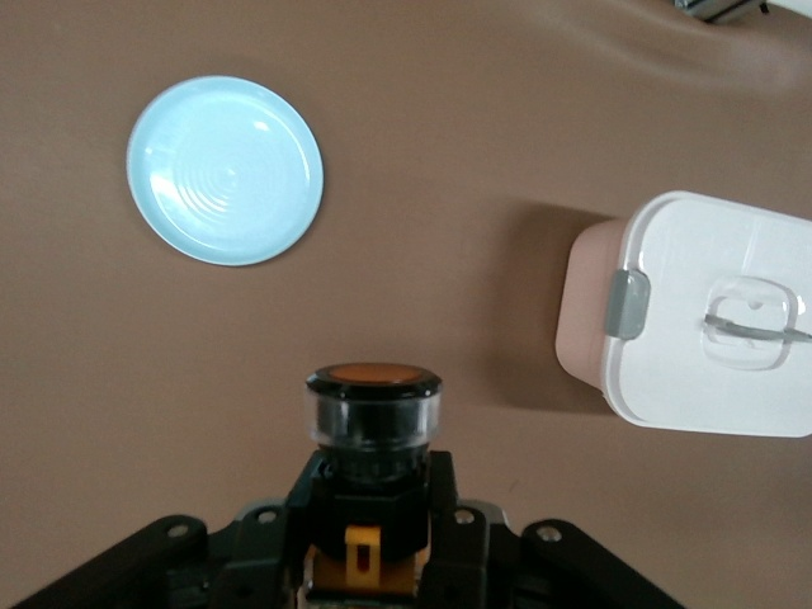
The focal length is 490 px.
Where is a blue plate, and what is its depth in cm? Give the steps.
Pixel: (223, 159)
Opposite edges: (160, 235), (289, 106)
Size in the image = sqrt((289 - 160)^2 + (235 - 106)^2) = 182 px
Physical size: about 18.5 cm
Depth = focal length * physical size / size in the image = 490 * 18.5 / 182 = 49.8 cm
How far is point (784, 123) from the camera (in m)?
0.692
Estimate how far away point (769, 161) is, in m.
0.692
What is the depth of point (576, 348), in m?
0.566
